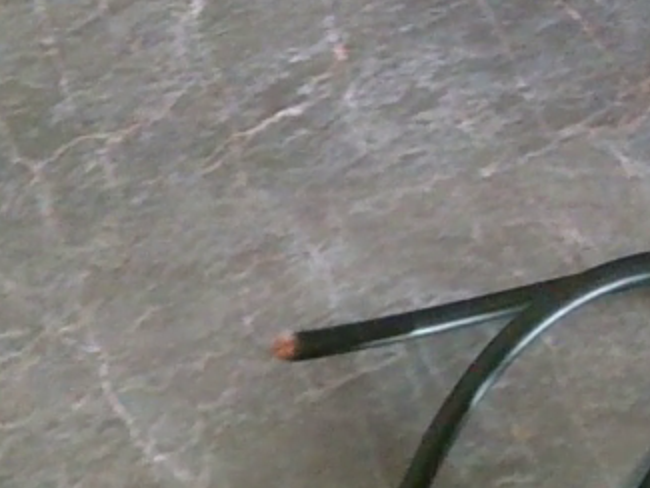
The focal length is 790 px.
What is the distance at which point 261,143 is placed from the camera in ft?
0.34

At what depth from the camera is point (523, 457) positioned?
93 millimetres

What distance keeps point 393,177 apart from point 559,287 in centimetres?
2.5

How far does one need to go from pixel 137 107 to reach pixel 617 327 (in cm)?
6.7

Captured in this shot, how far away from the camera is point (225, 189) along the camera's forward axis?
10.2 centimetres

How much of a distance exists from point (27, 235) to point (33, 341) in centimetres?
1.4

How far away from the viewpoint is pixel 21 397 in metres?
0.10

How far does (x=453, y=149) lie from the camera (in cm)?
10.0

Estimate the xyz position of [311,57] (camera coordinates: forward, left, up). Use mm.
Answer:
(104, 2, 24)

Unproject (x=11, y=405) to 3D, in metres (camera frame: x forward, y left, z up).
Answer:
(0.100, 0.040, -0.021)

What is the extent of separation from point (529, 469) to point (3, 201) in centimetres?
7.5

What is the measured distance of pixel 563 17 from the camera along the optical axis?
4.00 inches

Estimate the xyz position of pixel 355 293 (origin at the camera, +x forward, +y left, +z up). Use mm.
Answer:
(98, -4, -6)

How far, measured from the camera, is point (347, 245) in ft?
0.33

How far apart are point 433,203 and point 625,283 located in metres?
0.03

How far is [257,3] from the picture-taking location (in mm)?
106

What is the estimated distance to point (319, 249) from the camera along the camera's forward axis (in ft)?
0.33

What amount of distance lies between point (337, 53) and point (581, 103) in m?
0.03
